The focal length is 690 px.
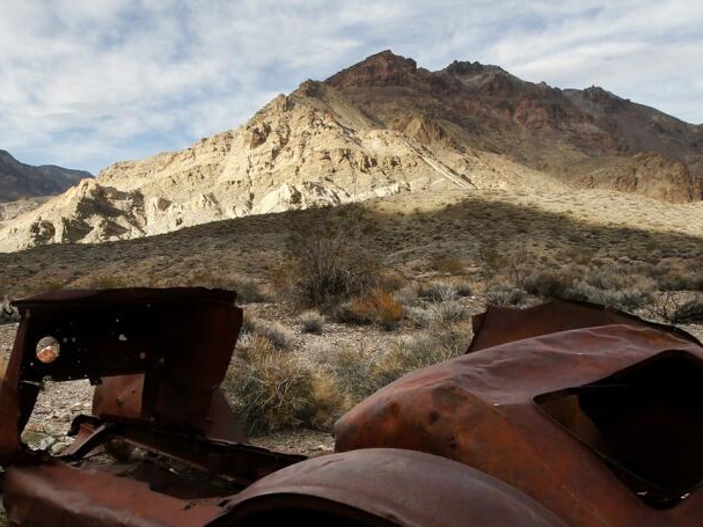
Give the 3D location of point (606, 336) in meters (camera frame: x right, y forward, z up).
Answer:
(0.87, 2.42, -0.27)

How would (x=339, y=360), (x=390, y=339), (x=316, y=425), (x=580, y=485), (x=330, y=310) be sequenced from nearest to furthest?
1. (x=580, y=485)
2. (x=316, y=425)
3. (x=339, y=360)
4. (x=390, y=339)
5. (x=330, y=310)

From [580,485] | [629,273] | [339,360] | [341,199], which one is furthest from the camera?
[341,199]

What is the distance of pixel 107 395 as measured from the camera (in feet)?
12.3

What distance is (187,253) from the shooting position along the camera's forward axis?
30.0m

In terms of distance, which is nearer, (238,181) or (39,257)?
(39,257)

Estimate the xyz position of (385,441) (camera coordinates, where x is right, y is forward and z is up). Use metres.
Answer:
(0.09, 1.87, -0.50)

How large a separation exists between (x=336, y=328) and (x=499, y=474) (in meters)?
8.79

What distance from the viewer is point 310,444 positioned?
4.71 meters

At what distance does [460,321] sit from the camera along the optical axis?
9.84 meters

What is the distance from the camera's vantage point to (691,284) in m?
14.3

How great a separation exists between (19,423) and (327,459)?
1.92 metres

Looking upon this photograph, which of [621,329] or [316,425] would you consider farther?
[316,425]

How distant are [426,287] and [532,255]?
954cm

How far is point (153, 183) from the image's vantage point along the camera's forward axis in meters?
74.0

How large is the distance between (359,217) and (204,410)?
33450 mm

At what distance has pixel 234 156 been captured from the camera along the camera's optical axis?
237 feet

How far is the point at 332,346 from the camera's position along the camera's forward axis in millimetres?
8484

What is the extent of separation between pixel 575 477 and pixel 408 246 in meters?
27.1

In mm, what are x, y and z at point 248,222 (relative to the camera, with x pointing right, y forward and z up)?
(-5604, 36783, 1951)

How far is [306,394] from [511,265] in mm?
14779

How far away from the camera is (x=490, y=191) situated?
40.9 m

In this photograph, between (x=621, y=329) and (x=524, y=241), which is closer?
(x=621, y=329)
